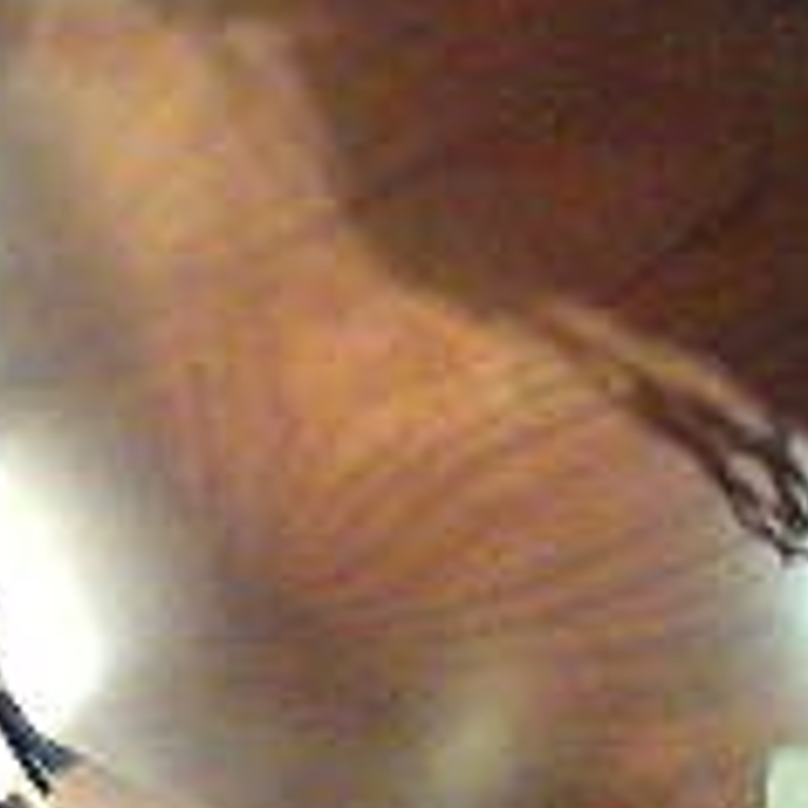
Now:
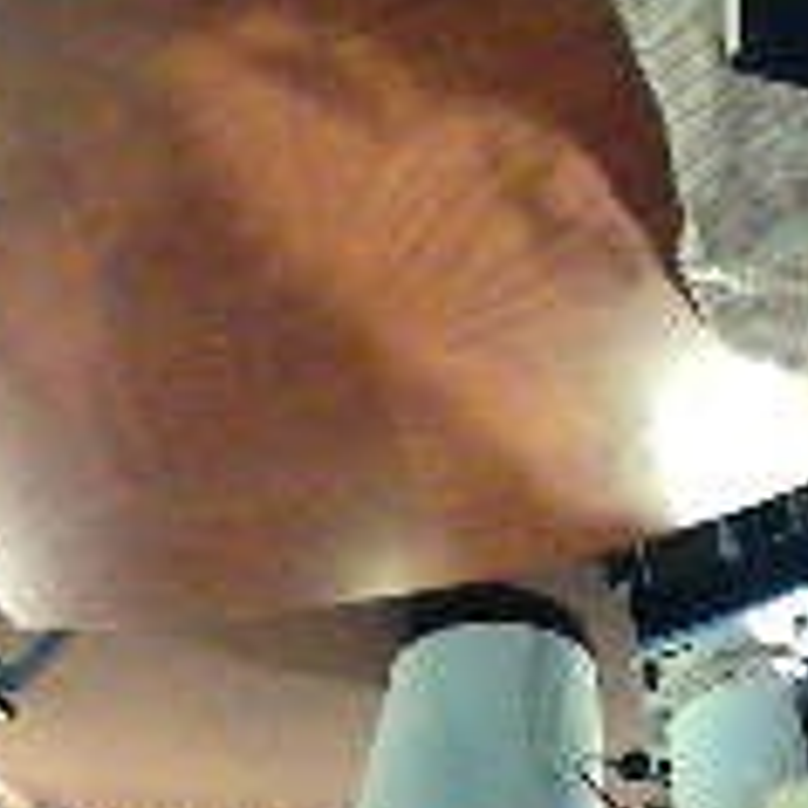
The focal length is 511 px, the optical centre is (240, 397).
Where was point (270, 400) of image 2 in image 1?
[223, 645]
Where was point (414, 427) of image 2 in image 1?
[373, 727]
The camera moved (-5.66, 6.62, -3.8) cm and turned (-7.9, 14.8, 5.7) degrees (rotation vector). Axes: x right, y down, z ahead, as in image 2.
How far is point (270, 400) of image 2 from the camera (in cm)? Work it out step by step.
In image 1: (223, 645)
Lens distortion: too large to triangulate
Estimated depth ≈ 21.5 cm
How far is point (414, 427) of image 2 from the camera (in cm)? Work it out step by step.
In image 1: (373, 727)
Lens distortion: too large to triangulate
Estimated depth ≈ 19.4 cm
